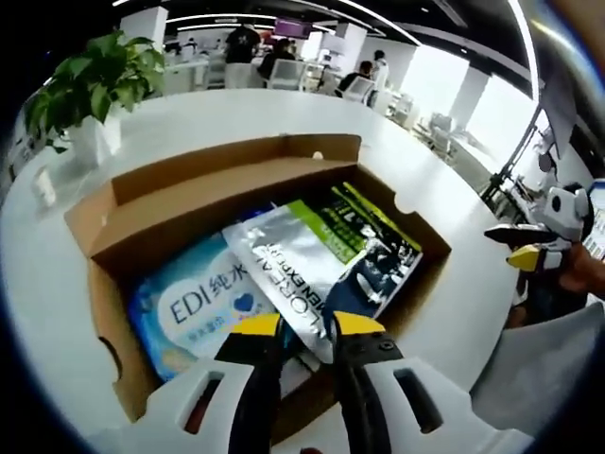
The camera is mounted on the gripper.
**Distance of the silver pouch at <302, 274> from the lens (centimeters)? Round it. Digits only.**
14

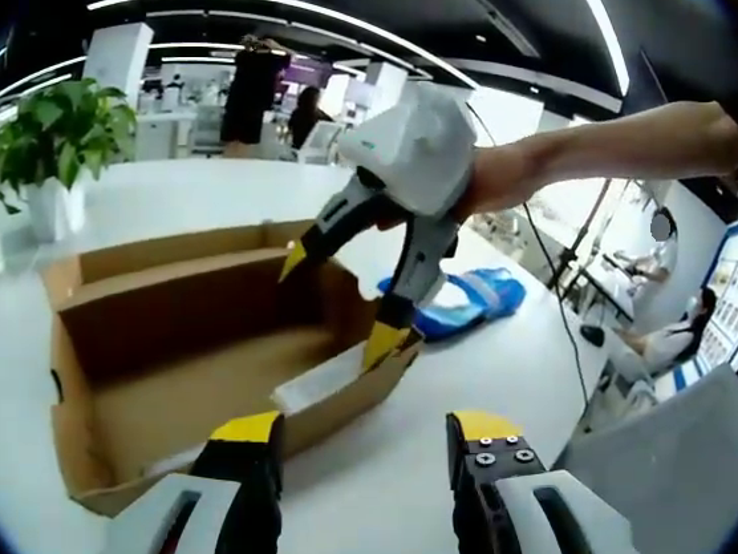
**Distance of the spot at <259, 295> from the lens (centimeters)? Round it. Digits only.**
28

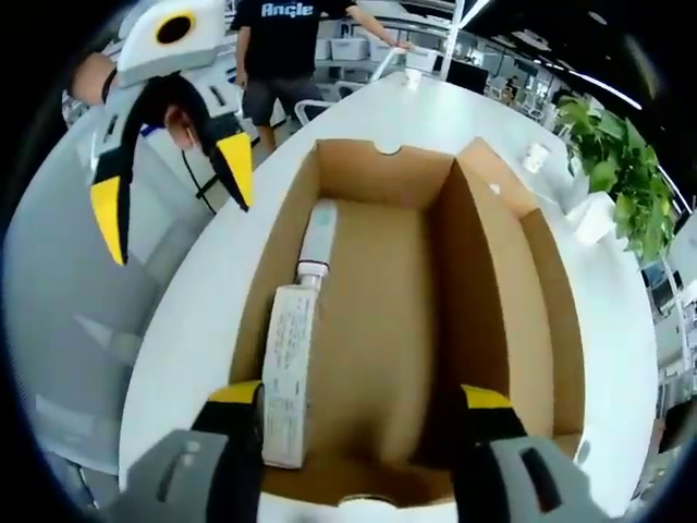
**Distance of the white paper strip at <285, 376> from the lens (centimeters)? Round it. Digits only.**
12

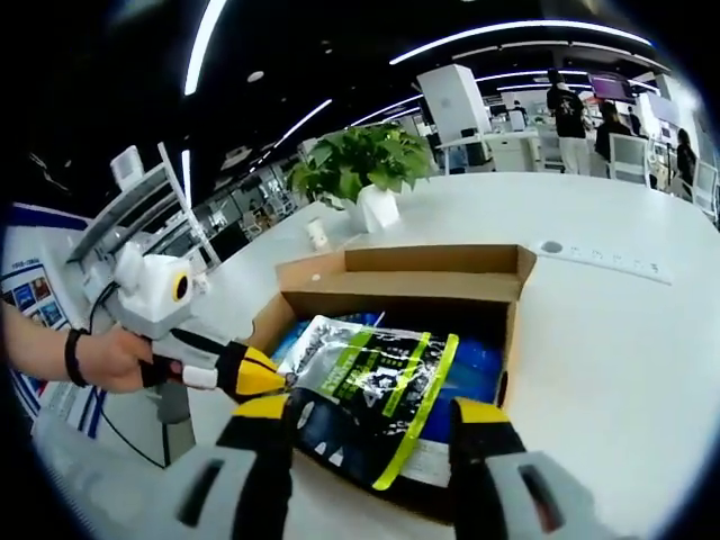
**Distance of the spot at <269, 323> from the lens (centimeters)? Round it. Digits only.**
30

